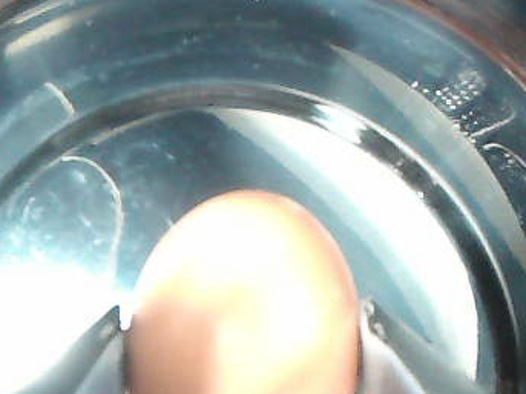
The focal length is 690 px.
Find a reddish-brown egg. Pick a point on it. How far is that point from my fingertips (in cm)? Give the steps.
Where the fingertips would meet: at (243, 322), depth: about 13.4 cm
Reddish-brown egg: at (239, 301), depth: about 11.0 cm
Forward = object depth - fingertip depth = 11.0 - 13.4 = -2.4 cm
Right of the fingertips: about 0.0 cm
Down from the fingertips: about -0.8 cm
Straight-line distance = sqrt(forward^2 + right^2 + down^2) = sqrt((-2.4)^2 + 0.0^2 + (-0.8)^2) = 2.5 cm
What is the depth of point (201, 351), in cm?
10.8
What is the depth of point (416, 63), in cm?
16.1
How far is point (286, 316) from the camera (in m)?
0.110
